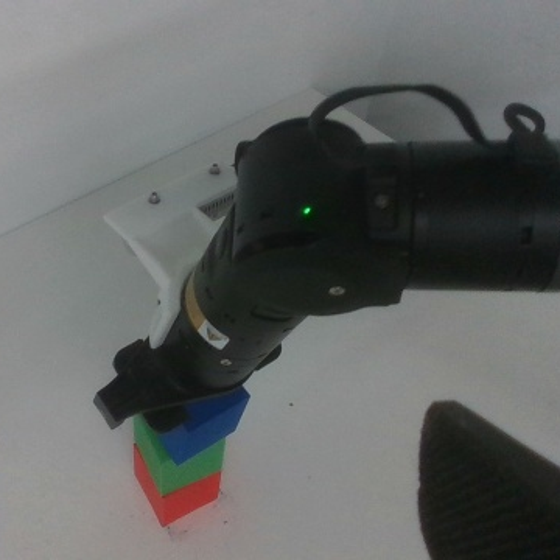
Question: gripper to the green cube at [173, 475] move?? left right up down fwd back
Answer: 10 mm left, 238 mm down and 308 mm forward

